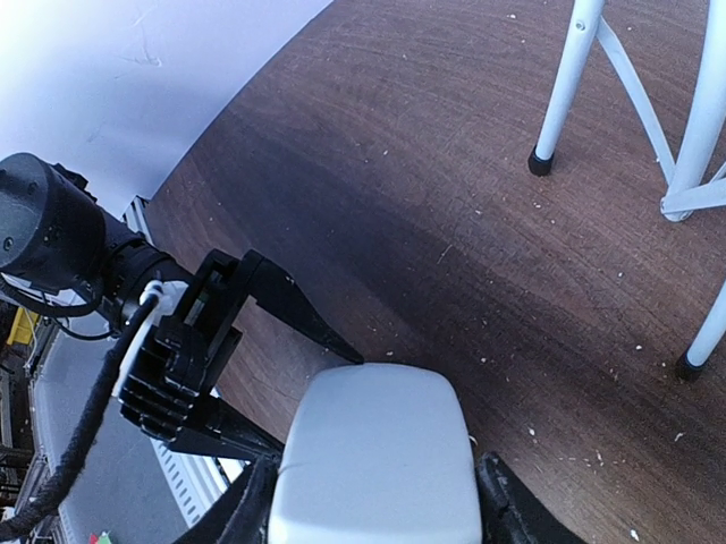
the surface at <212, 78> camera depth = 565 millimetres
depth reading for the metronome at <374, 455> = 86 millimetres
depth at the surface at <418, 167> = 344 millimetres
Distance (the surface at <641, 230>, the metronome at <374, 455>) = 254 millimetres
